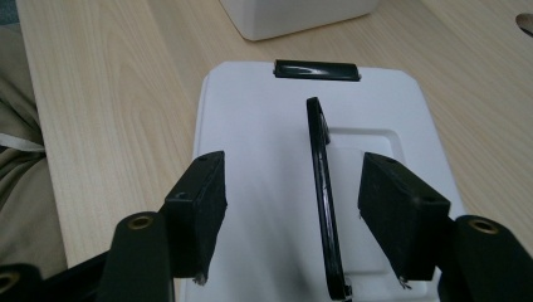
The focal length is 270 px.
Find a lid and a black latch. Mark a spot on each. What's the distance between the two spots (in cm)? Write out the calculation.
Lid: at (252, 126), depth ≈ 19.3 cm
Black latch: at (318, 69), depth ≈ 21.7 cm
Gap across the image ≈ 7.0 cm
Depth gap = 21.7 − 19.3 = 2.4 cm
Total distance = √(gap across the image² + depth gap²) = √(7.0² + 2.4²) = 7.4 cm
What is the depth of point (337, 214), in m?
0.172
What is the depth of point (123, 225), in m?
0.066
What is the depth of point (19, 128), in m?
0.303
